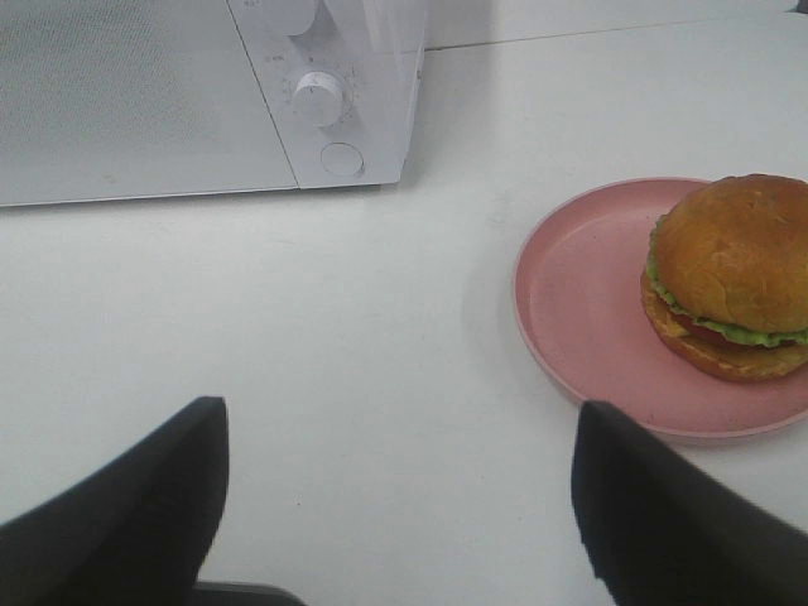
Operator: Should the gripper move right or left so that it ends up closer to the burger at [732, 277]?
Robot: right
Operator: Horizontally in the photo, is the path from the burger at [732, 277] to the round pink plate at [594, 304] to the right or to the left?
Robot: left
